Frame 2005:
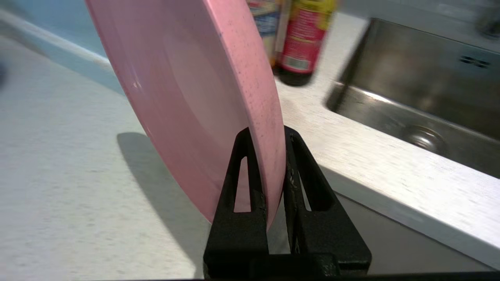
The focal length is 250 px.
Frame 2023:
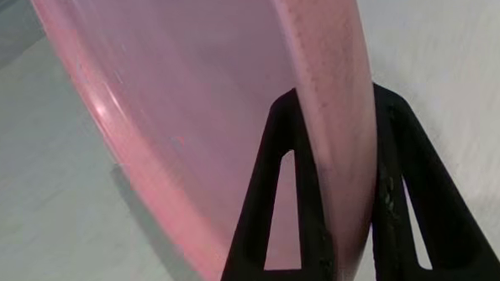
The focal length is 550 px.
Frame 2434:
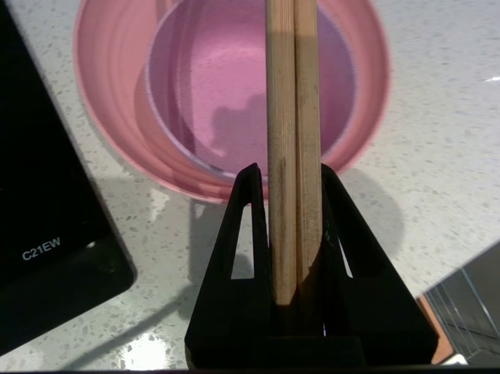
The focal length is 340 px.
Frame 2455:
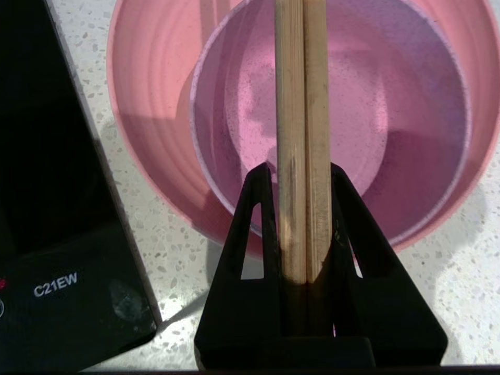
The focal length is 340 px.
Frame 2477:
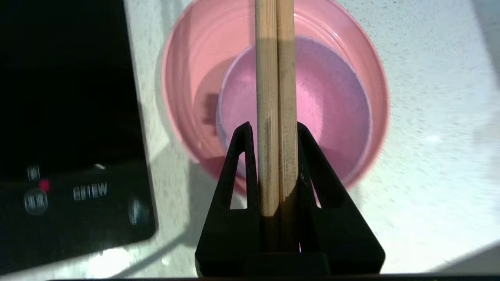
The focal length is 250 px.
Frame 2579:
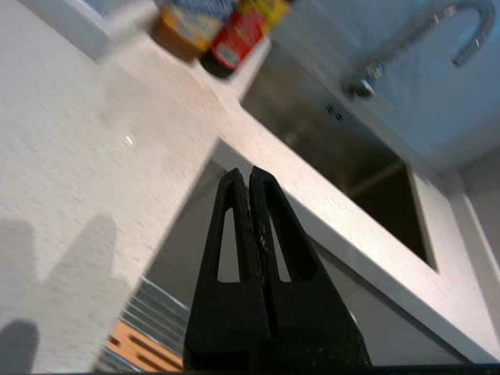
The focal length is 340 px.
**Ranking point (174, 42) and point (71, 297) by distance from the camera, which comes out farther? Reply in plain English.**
Point (174, 42) is the more distant one.

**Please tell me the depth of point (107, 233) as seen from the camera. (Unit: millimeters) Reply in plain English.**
Close to 283 mm.

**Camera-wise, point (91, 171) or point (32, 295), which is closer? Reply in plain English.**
Point (32, 295) sits closer.

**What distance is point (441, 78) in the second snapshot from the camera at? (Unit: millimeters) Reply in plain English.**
Looks like 388 mm.

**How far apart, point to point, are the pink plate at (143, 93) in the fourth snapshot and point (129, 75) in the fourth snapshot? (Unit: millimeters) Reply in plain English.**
It's about 10 mm.

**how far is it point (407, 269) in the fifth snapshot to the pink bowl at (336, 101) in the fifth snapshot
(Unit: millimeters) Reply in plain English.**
Looks like 175 mm.

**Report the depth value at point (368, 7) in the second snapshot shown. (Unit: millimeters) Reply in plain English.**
The camera is 463 mm from point (368, 7) in the second snapshot shown.

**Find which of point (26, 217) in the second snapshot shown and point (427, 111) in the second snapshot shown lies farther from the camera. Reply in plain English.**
Farther: point (26, 217) in the second snapshot shown

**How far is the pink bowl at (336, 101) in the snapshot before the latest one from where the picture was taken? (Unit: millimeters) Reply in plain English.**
That's 219 mm.

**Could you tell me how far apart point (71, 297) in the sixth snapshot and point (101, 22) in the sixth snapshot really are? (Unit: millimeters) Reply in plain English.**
I'd say 314 mm.

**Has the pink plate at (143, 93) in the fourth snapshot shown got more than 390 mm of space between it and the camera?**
No.

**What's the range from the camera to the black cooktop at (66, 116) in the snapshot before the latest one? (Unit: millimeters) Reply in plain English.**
I'd say 185 mm.

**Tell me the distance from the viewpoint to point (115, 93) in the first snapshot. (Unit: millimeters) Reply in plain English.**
Depth: 431 mm.

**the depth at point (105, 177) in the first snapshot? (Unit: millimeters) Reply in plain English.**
About 320 mm from the camera.

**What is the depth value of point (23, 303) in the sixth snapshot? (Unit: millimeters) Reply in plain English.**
216 mm, roughly.

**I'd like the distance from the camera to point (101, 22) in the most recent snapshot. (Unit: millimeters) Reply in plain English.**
385 mm, roughly.

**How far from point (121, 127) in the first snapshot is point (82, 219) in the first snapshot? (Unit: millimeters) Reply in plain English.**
About 147 mm, straight-line.

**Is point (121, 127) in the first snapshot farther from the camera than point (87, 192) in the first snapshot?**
Yes.

